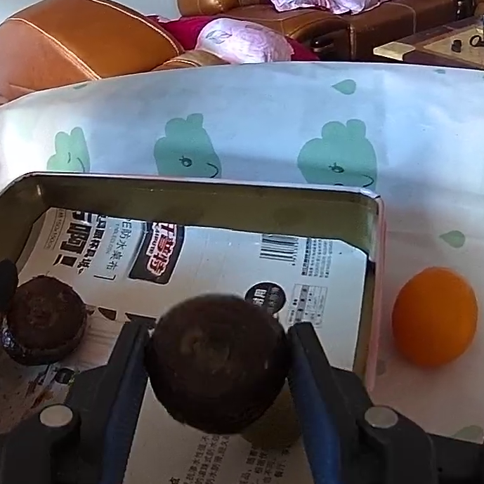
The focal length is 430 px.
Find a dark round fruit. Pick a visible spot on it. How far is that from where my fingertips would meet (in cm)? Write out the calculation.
Where the fingertips would meet: pixel (217, 342), depth ≈ 12.9 cm
Dark round fruit: pixel (218, 355), depth ≈ 10.2 cm
Ahead = object depth - fingertip depth = 10.2 - 12.9 = -2.7 cm
Right of the fingertips ≈ 0.0 cm
Down from the fingertips ≈ -0.4 cm
Total distance = sqrt(ahead^2 + right^2 + down^2) = sqrt((-2.7)^2 + 0.0^2 + (-0.4)^2) = 2.7 cm
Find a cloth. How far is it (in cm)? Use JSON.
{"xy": [421, 147], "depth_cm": 21.0}
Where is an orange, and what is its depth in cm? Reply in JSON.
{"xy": [433, 308], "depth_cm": 14.3}
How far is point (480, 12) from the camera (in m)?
2.510
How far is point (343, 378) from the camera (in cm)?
8.9
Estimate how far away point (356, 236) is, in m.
0.193
